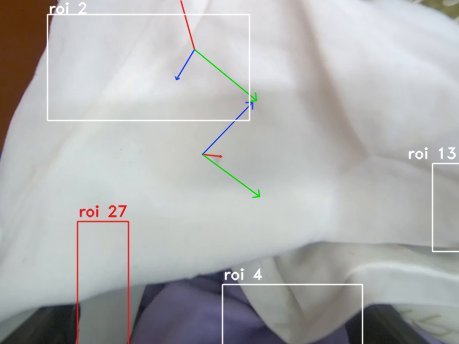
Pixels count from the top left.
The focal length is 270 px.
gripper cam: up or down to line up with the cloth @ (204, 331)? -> down
